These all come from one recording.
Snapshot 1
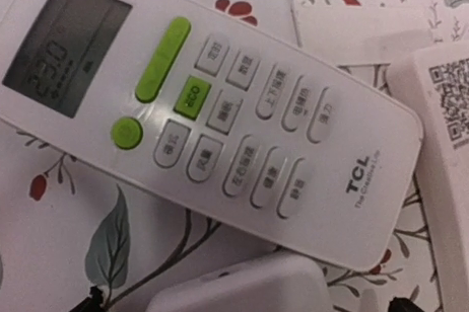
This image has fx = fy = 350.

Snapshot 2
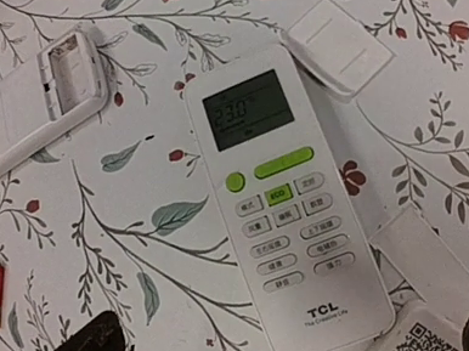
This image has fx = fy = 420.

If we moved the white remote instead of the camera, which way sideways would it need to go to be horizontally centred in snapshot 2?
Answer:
left
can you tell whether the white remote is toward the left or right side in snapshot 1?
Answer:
left
